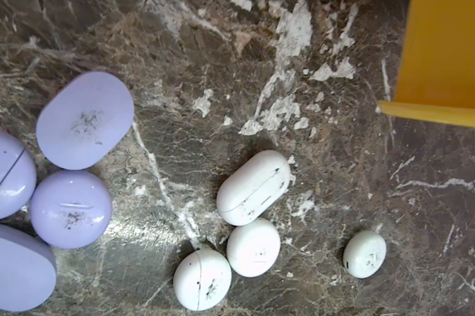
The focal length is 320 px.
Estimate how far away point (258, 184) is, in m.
0.24
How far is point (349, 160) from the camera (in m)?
0.30
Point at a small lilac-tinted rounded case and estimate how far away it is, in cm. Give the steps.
Location: (85, 119)
Endpoints: (47, 158), (122, 83)
Apparent size = sqrt((122 - 47)**2 + (158 - 83)**2) = 106 px
Physical size ~ 5.8 cm
Depth = focal length * physical size / apparent size = 320 * 5.8 / 106 = 17.5 cm
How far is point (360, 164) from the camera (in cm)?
31.1
